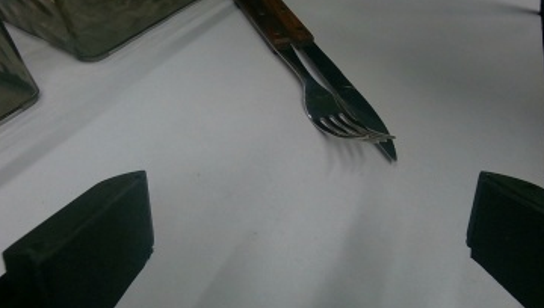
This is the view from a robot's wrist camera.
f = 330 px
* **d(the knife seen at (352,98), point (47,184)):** 6.4 inches
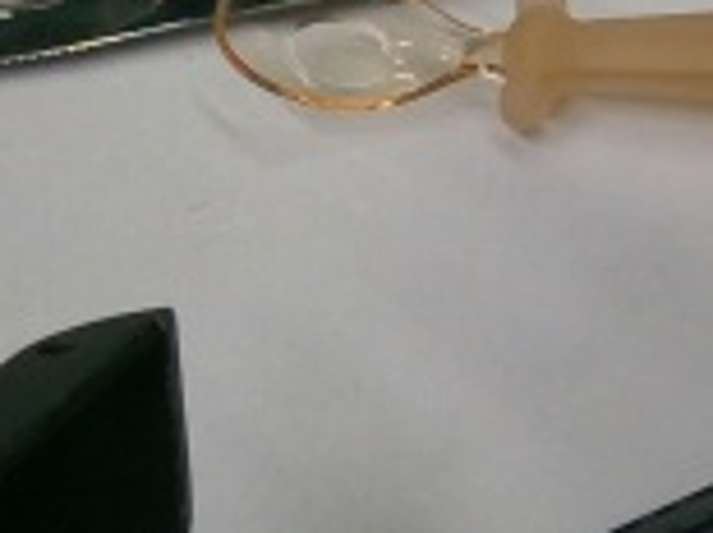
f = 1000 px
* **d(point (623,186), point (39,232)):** 3.9 inches
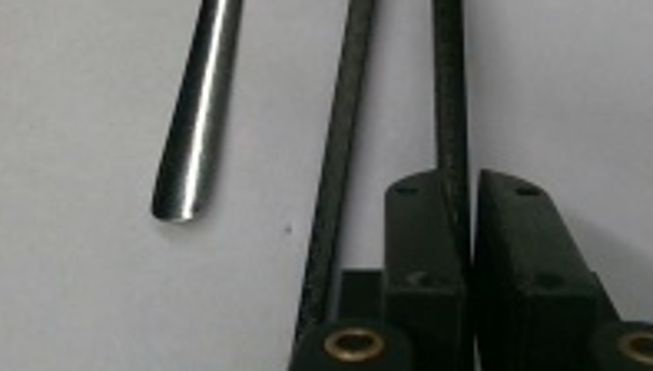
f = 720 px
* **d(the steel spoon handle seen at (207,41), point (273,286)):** 2.0 inches
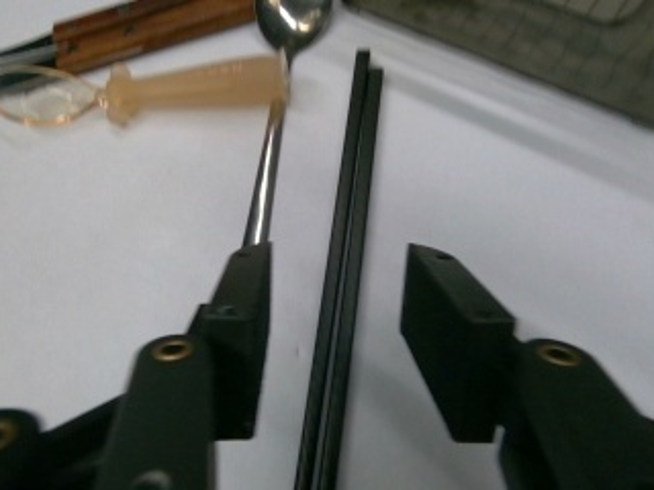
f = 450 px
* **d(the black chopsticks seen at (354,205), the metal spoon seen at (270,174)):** 1.4 inches
